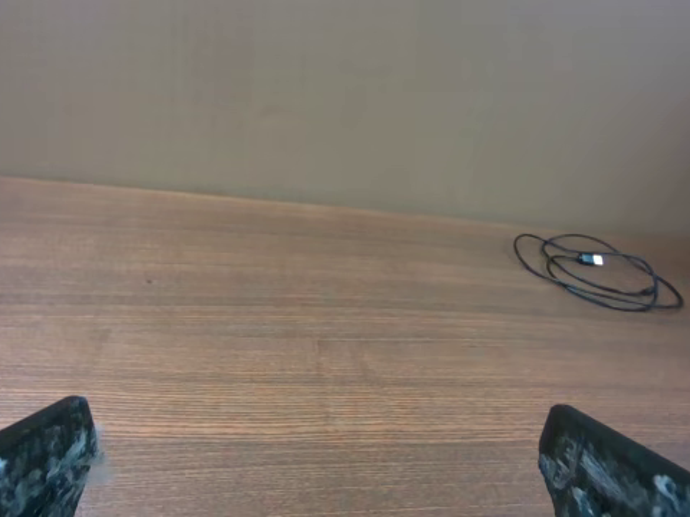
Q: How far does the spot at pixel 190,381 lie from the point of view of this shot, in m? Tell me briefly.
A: The z-distance from the camera to the spot at pixel 190,381 is 0.324 m.
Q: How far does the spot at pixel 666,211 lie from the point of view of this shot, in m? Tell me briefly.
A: The z-distance from the camera to the spot at pixel 666,211 is 0.750 m.
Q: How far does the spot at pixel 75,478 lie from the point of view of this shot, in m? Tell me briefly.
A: The z-distance from the camera to the spot at pixel 75,478 is 0.086 m.
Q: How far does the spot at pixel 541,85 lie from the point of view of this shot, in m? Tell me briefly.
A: The z-distance from the camera to the spot at pixel 541,85 is 0.613 m.
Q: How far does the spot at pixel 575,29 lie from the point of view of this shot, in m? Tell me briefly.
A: The z-distance from the camera to the spot at pixel 575,29 is 0.583 m.
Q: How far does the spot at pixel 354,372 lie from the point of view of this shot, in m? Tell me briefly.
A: The z-distance from the camera to the spot at pixel 354,372 is 0.365 m.
